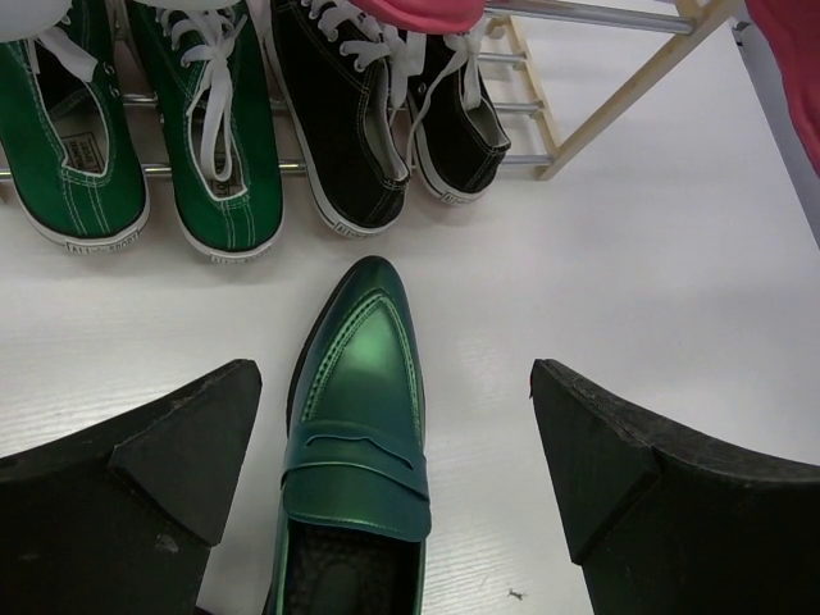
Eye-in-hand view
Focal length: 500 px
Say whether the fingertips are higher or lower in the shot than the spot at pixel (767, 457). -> higher
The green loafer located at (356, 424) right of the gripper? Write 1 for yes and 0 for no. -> 0
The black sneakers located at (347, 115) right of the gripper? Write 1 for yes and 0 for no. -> 0
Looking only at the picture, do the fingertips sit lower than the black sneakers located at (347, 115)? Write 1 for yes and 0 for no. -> 1
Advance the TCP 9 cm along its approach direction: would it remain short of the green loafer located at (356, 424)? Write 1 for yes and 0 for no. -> 0
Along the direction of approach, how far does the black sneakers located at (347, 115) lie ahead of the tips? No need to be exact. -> ~9 in
